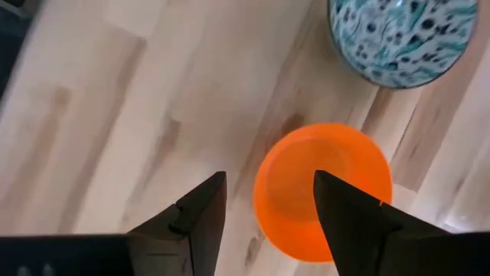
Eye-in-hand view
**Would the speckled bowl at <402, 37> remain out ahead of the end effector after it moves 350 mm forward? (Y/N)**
N

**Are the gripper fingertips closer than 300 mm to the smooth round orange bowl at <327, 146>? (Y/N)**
Y

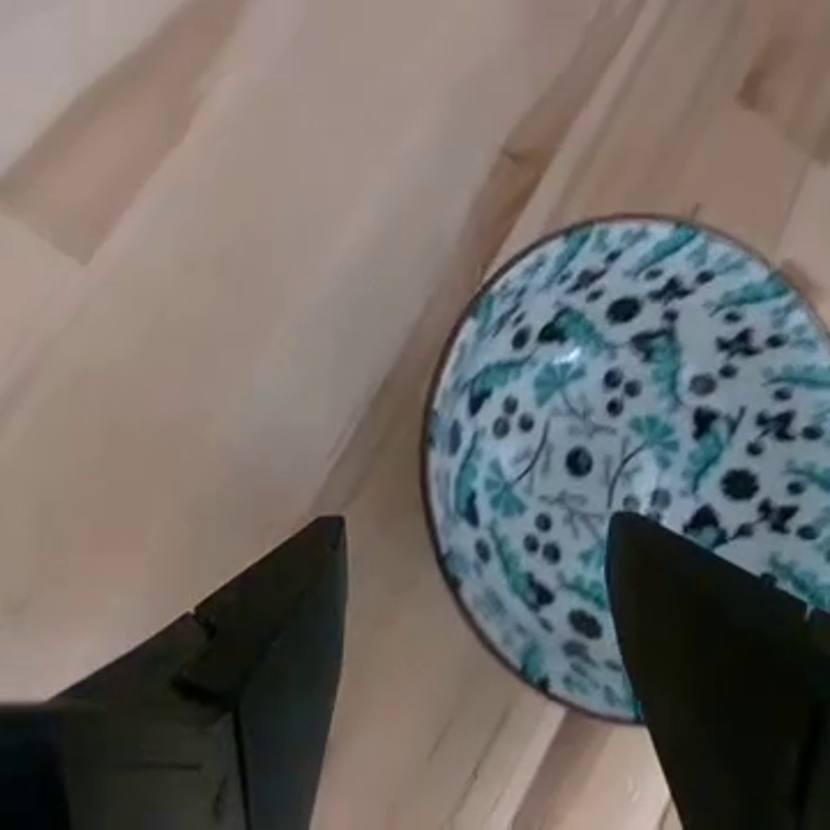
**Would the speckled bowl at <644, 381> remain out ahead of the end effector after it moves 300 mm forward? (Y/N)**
N

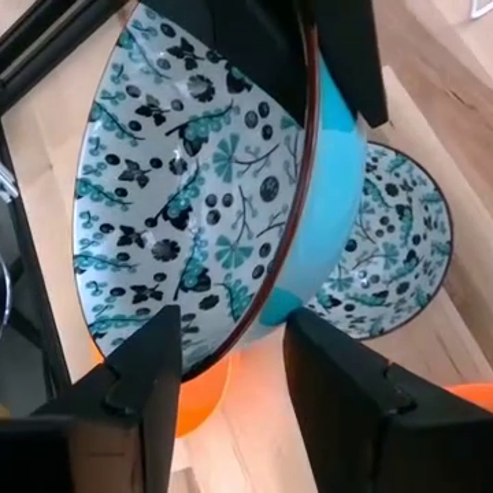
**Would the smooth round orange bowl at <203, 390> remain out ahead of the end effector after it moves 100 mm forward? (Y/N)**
Y

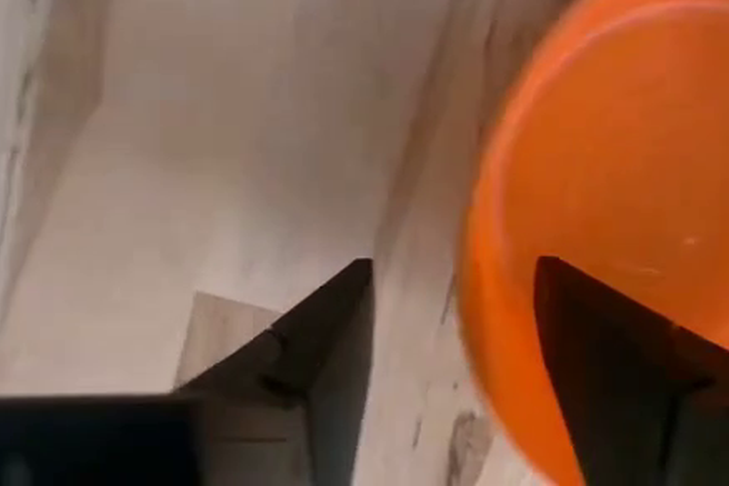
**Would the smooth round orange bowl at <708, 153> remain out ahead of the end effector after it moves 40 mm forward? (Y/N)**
N

